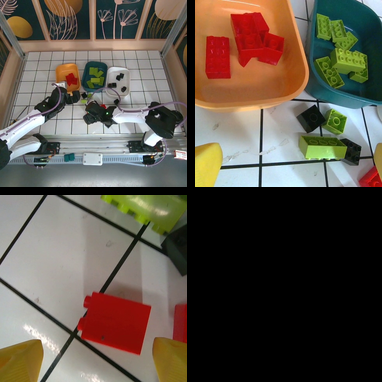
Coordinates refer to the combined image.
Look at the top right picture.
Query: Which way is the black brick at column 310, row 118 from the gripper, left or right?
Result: right
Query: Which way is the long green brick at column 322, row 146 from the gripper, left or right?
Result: right
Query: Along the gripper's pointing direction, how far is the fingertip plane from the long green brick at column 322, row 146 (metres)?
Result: 0.090
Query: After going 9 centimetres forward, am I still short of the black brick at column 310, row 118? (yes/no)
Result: yes
